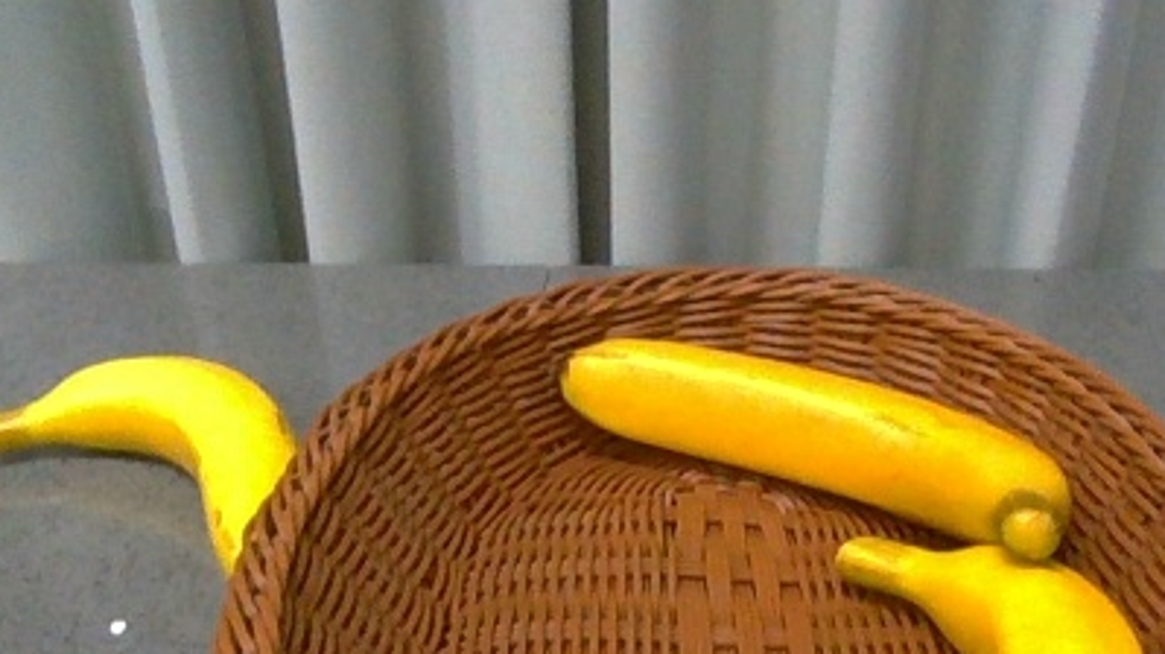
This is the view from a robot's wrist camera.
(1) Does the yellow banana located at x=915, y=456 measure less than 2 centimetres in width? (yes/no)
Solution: no
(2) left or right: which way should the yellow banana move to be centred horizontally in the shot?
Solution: left
